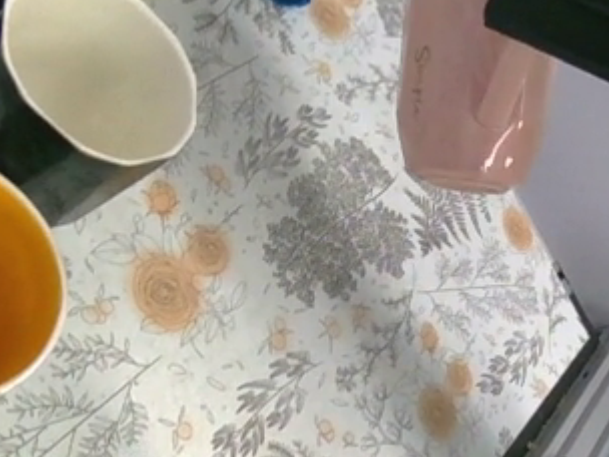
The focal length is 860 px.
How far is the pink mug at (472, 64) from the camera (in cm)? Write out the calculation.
Actual span: about 6.9 cm
Edge pixels: (404, 58), (551, 72)
Span in pixels = sqrt((551 - 404)^2 + (72 - 58)^2) = 148 px
Distance = focal length * actual span / span in pixels = 860 * 6.9 / 148 = 40.1 cm
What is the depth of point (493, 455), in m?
0.65
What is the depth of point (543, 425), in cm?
70.8
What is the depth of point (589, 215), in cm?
82.0
